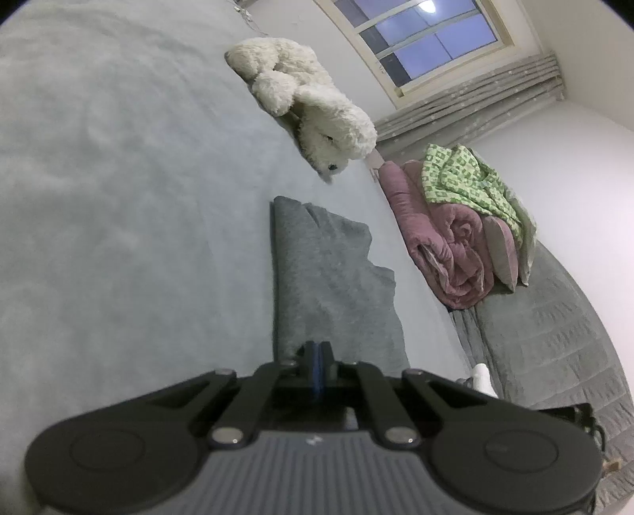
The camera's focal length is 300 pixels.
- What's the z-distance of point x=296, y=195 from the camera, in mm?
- 295 mm
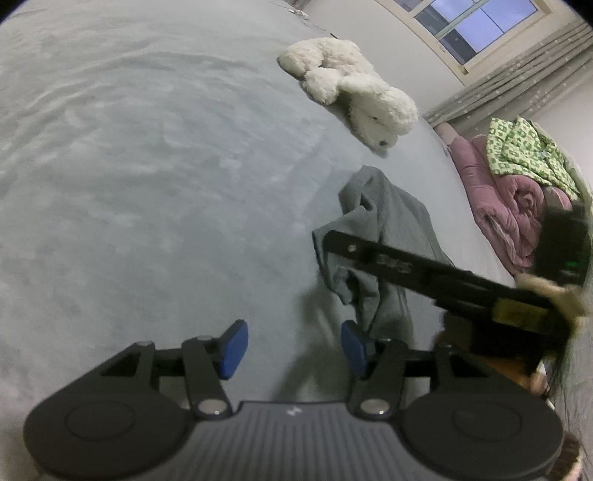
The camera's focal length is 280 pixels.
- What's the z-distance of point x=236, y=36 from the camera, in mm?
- 365 mm
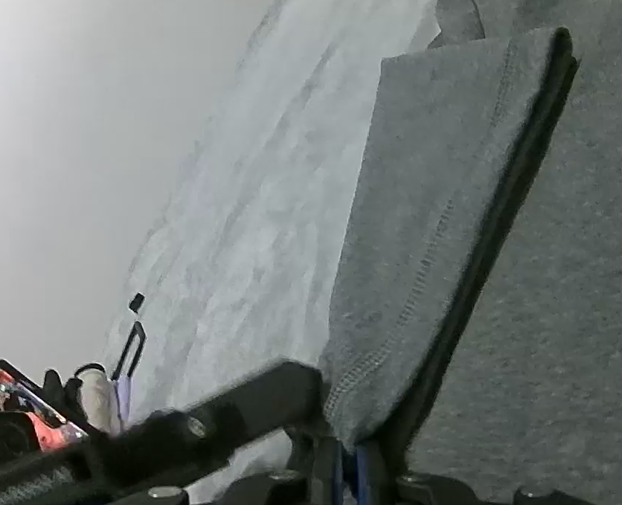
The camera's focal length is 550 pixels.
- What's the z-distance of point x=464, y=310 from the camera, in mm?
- 153 mm
